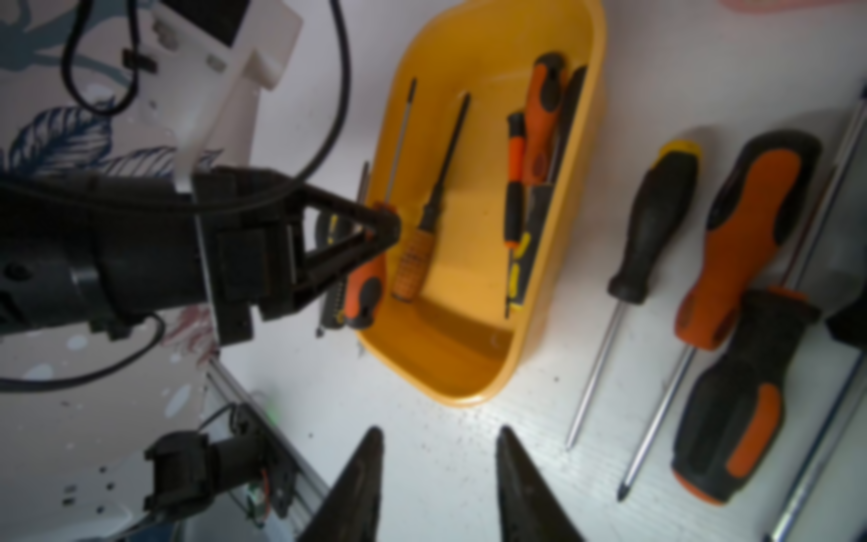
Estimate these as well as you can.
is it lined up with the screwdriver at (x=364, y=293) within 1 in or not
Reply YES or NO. NO
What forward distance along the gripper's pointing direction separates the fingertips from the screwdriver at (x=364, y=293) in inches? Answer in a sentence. The screwdriver at (x=364, y=293) lies ahead of the gripper tips, along the gripper axis, by 4.6 in.
